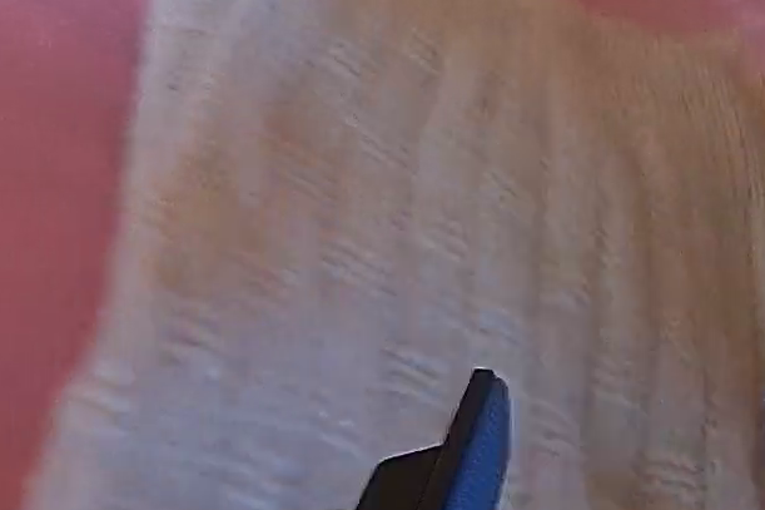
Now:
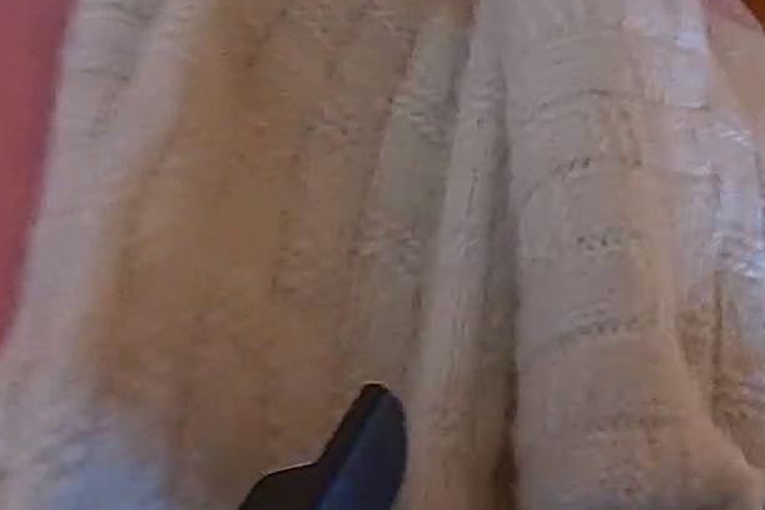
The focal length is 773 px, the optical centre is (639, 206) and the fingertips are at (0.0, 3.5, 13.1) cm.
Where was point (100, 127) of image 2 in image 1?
[157, 180]
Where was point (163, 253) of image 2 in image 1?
[214, 271]
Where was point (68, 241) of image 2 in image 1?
[133, 273]
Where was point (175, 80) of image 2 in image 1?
[210, 133]
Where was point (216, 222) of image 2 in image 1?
[275, 238]
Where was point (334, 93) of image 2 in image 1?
[369, 118]
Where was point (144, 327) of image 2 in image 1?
[200, 331]
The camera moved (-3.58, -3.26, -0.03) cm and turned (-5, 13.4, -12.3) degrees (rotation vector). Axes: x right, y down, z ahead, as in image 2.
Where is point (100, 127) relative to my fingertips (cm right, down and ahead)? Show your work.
Same point in image 1: (157, 180)
Lens distortion: large, but it has little effect on this depth
Corrected for the turn = (157, 180) rotated by (5, -13.4, 12.3) degrees = (-122, -48)
Disparity in x = -122 − 100 = -222 px
Pixels from centre = -122 − 639 = -761 px
Depth = (focal length × move right − pixels from centre × move ahead) ÷ disparity = (773 × (-3.58) − (-761) × (-0.03)) ÷ (-222) = (-2767.34 − 22.83) ÷ (-222) = -2790.17 ÷ (-222) = 12.6 cm
Right of the camera ≈ -10.7 cm
Down from the camera ≈ -1.6 cm
Offset = (right, down, depth) − fingertips = (-10.7, -1.6, 12.6) − (0.0, 3.5, 13.1) = (-10.7, -5.1, -0.5) cm
Is that point where the fingertips would close? no
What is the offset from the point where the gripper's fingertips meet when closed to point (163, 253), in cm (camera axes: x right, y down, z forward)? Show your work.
Same point in image 1: (214, 271)
Lens distortion: large, but it has little effect on this depth
Corrected for the turn = (214, 271) rotated by (5, -13.4, 12.3) degrees = (-59, 78)
Disparity in x = -59 − 163 = -222 px
Pixels from centre = -59 − 639 = -698 px
Depth = (focal length × move right − pixels from centre × move ahead) ÷ disparity = (773 × (-3.58) − (-698) × (-0.03)) ÷ (-222) = (-2767.34 − 20.94) ÷ (-222) = -2788.28 ÷ (-222) = 12.6 cm
Right of the camera ≈ -9.0 cm
Down from the camera ≈ 0.9 cm
Offset = (right, down, depth) − fingertips = (-9.0, 0.9, 12.6) − (0.0, 3.5, 13.1) = (-9.0, -2.6, -0.5) cm
Is that point where the fingertips would close? no
